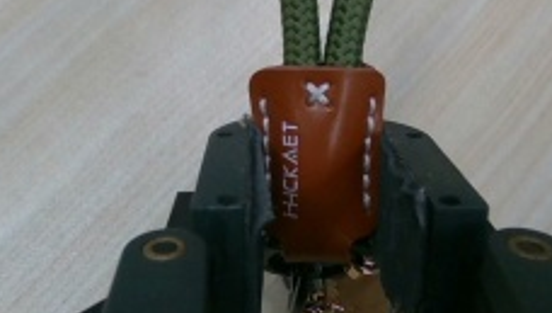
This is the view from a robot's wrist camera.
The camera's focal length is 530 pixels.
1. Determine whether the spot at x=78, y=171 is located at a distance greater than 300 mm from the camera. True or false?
false
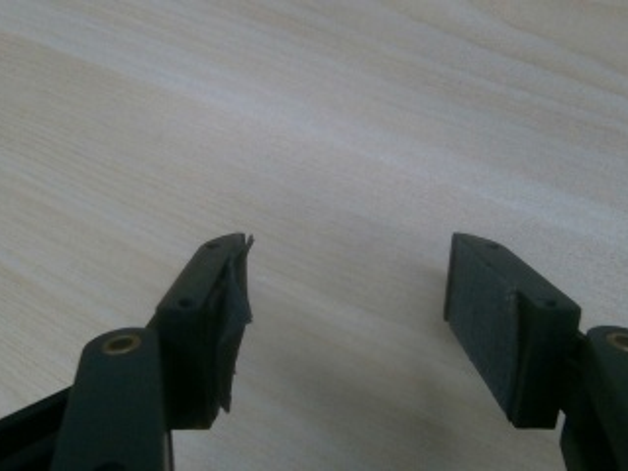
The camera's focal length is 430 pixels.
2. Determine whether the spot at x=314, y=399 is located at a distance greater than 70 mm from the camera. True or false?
true
